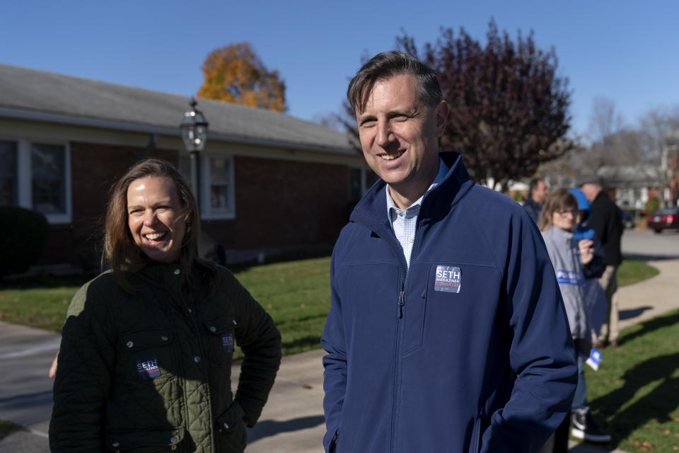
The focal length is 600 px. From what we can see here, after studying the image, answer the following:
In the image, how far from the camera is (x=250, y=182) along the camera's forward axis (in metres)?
18.7

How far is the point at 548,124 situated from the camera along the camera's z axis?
51.5 ft

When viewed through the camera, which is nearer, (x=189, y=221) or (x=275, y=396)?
(x=189, y=221)

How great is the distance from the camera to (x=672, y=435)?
15.8 ft

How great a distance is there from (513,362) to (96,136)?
1445 centimetres

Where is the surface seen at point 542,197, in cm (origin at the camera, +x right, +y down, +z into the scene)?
(293, -42, 861)

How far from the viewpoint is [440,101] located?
2037 mm

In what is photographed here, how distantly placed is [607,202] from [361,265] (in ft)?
22.6

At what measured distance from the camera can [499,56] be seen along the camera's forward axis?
50.8 ft

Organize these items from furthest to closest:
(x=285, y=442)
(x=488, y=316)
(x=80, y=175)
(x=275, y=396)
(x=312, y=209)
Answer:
(x=312, y=209), (x=80, y=175), (x=275, y=396), (x=285, y=442), (x=488, y=316)

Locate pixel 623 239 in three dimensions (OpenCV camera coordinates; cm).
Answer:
(1493, 69, 3138)

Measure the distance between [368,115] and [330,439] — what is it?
3.74 feet

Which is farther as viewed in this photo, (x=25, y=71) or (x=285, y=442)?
(x=25, y=71)

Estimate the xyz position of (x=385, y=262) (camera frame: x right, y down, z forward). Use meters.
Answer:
(0.15, 0.12, 1.99)

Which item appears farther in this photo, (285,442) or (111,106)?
(111,106)

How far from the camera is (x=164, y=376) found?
2207 millimetres

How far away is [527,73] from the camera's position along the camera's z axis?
15.7m

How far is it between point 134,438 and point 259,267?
14.5 meters

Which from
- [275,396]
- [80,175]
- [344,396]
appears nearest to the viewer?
[344,396]

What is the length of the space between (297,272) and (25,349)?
872cm

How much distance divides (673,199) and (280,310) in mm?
58888

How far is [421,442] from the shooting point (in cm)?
178

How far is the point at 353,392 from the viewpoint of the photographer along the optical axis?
2010 mm
